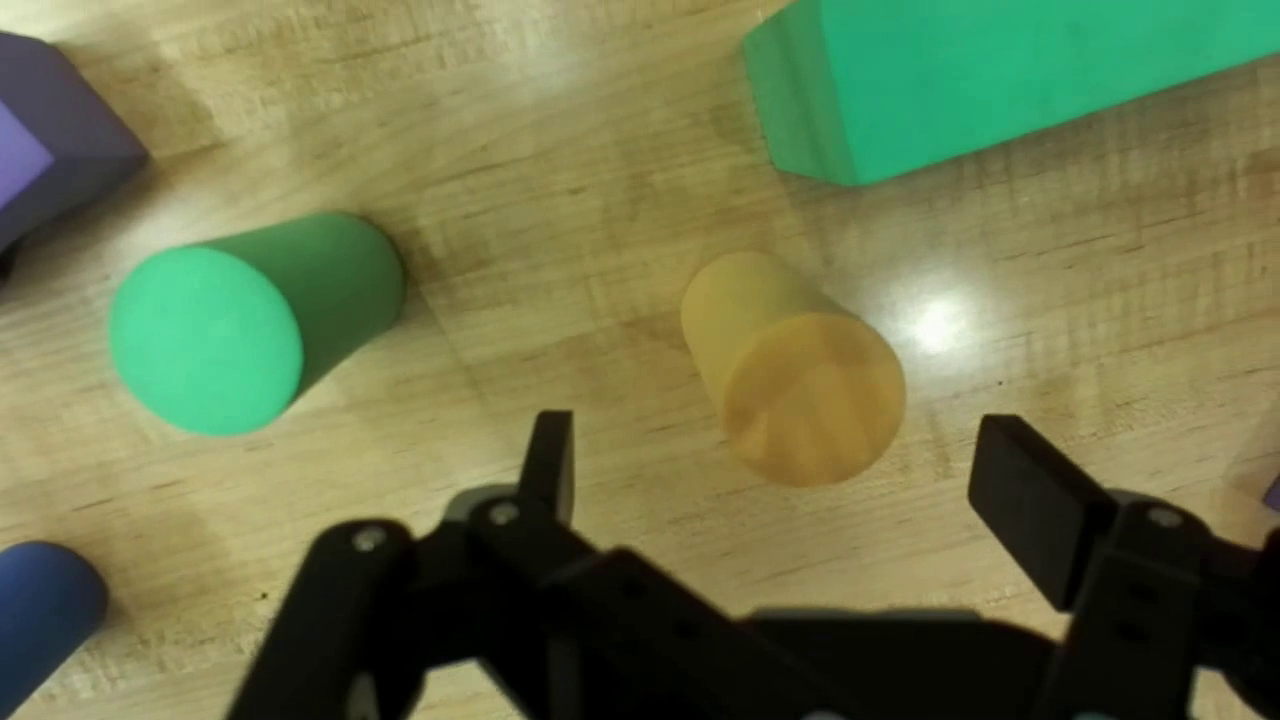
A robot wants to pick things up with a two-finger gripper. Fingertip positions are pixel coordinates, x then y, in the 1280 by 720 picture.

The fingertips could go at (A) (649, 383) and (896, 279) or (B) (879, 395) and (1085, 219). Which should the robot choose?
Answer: A

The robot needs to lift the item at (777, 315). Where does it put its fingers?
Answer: [[677, 433], [885, 281]]

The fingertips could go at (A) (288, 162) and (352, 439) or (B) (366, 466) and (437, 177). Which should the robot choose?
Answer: A

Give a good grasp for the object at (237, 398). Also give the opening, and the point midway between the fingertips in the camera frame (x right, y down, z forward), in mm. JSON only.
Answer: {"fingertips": [[203, 192], [339, 423]], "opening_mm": 60, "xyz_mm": [-86, -11, 172]}

